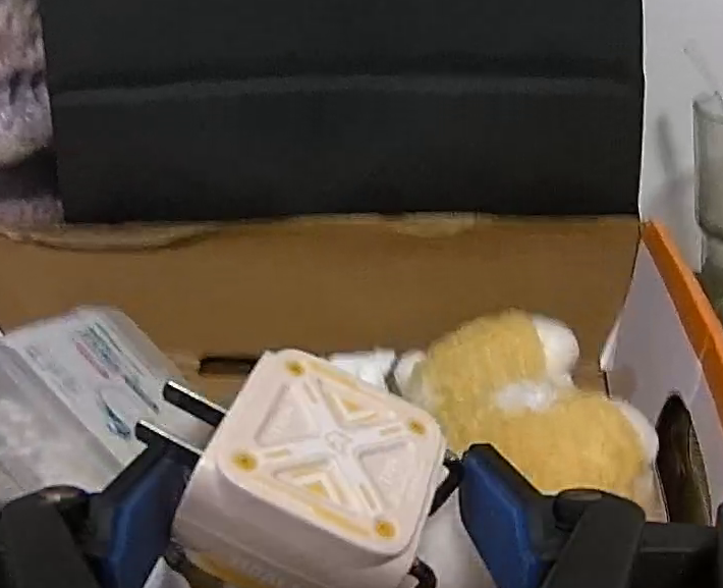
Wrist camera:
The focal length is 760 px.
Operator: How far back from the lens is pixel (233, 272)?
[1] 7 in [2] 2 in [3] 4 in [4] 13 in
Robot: [4] 13 in
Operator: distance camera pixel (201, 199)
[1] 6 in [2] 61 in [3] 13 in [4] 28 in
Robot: [3] 13 in
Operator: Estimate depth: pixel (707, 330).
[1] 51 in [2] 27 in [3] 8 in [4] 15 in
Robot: [3] 8 in
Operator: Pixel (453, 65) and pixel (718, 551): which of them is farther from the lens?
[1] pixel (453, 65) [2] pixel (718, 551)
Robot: [1] pixel (453, 65)
